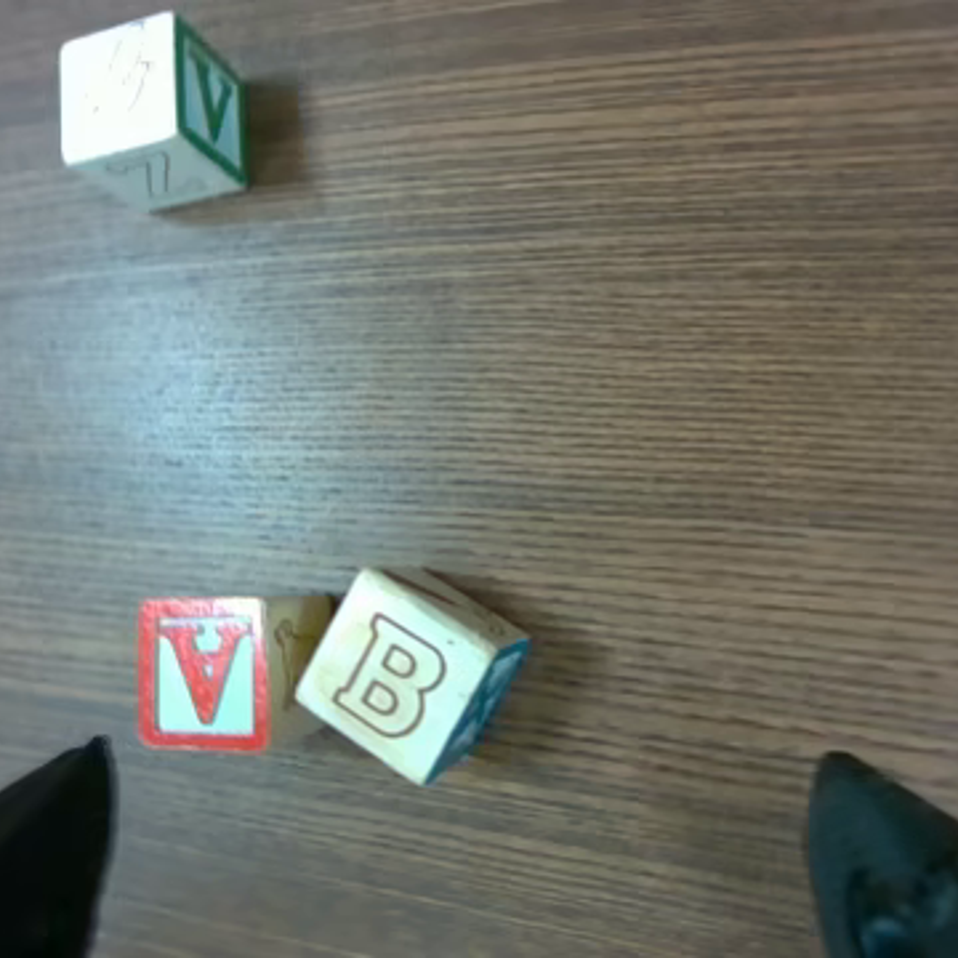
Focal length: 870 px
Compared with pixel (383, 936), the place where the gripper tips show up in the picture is higher.
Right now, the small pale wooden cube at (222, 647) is 8.8 cm from the gripper tips.
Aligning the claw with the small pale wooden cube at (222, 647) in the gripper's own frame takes 4.7 cm to the left and 3.0 cm down.
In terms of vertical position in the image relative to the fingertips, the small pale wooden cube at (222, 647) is further up.
